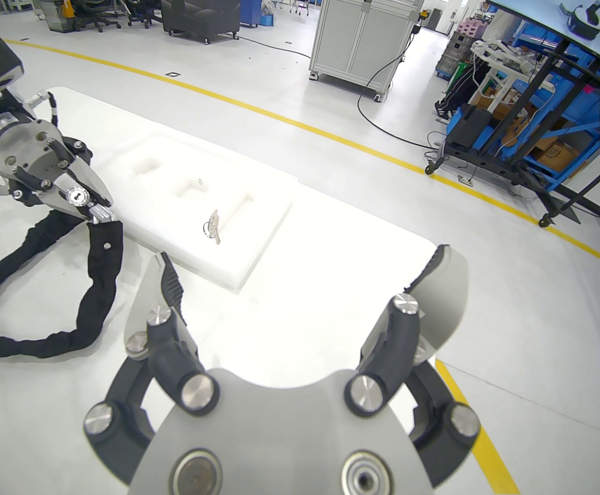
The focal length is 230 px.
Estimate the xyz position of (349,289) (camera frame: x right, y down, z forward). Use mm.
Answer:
(86, 69, 317)

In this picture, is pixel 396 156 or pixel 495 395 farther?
pixel 396 156

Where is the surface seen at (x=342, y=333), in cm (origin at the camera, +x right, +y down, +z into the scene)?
(6.7, 11.7, 28.1)

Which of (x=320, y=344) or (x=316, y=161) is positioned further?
(x=316, y=161)

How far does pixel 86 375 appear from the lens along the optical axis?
0.724 feet

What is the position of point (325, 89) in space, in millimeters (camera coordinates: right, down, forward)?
(430, -1762, 2538)

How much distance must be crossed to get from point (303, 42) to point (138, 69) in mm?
3029

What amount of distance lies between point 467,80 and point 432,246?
328.5 cm

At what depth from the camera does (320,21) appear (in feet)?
7.30

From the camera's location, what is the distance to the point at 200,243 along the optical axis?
28.7 cm

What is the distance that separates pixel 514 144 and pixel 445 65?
3.61m

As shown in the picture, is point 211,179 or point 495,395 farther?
point 495,395

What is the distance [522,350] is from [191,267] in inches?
57.54

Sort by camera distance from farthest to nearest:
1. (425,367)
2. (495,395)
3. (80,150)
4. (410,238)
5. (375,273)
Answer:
(495,395) → (410,238) → (375,273) → (80,150) → (425,367)

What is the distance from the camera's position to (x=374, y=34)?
7.063ft

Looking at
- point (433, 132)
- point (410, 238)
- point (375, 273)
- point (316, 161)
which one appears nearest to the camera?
point (375, 273)

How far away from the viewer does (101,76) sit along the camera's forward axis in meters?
2.01

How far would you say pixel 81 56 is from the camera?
2.27 m

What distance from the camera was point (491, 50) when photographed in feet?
5.27

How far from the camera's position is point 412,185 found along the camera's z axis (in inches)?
62.75

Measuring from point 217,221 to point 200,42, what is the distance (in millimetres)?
4058

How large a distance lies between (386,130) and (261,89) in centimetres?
133.2

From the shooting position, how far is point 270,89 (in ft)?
7.55
